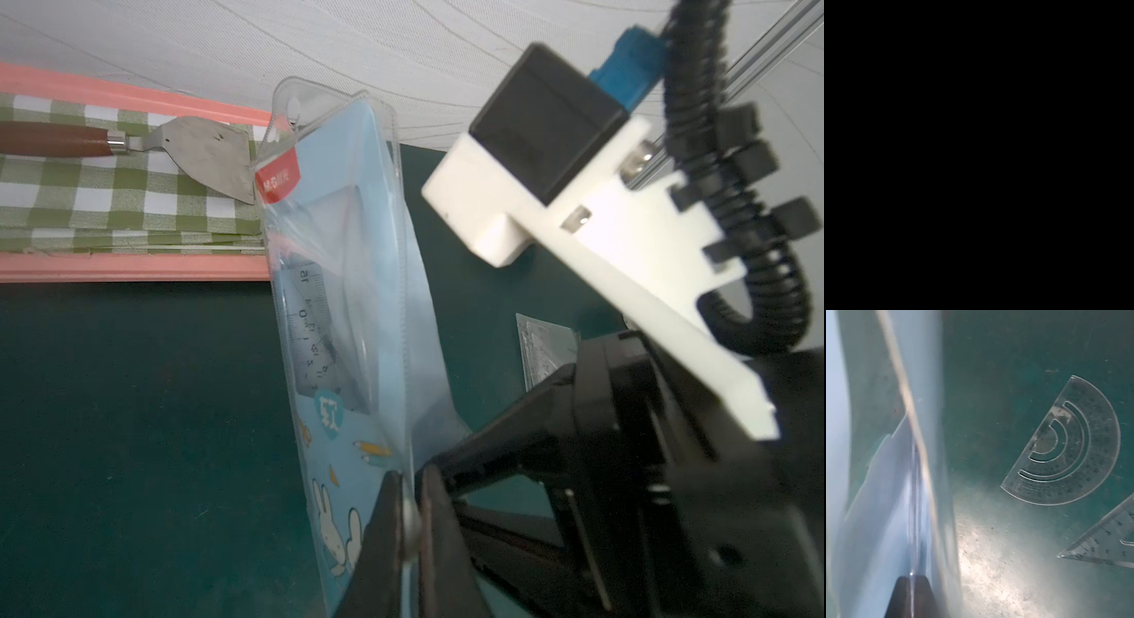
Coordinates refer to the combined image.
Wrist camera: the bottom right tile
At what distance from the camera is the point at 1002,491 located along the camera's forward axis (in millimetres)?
238

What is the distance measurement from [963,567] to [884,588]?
0.369ft

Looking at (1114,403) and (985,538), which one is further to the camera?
(985,538)

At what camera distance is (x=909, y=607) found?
0.078 m

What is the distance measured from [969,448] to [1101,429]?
0.099m

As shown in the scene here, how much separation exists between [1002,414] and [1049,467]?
5.5cm

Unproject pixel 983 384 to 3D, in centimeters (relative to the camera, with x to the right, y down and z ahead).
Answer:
(0.1, -6.6, 23.2)

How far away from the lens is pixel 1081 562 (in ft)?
0.761

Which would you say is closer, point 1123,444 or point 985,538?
point 1123,444

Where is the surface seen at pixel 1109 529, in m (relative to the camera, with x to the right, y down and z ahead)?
(0.090, 0.044, 0.225)

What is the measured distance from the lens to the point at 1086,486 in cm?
22.5

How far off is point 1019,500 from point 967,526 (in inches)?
2.06

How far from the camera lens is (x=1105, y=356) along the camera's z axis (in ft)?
0.701

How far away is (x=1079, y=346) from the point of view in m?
0.216

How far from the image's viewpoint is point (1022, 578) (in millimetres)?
243

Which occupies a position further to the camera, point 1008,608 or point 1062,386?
point 1008,608

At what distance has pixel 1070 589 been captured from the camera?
0.771 feet
